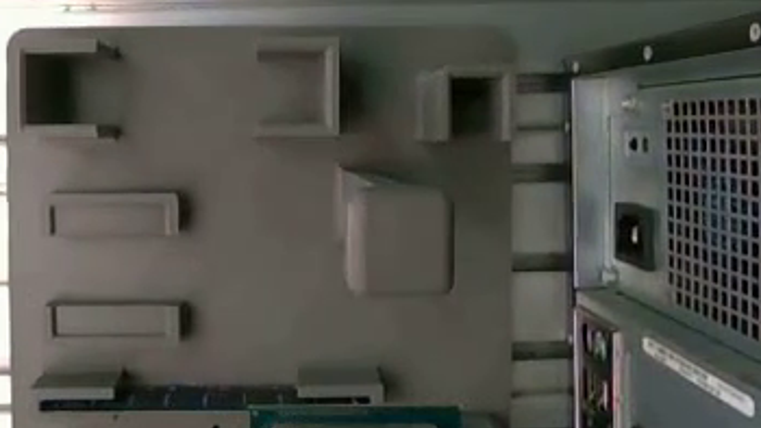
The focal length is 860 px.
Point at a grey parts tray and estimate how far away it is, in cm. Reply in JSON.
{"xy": [262, 214], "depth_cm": 37.2}
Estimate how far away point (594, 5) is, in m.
0.380
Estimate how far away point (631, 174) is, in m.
0.347
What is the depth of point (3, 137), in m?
0.376
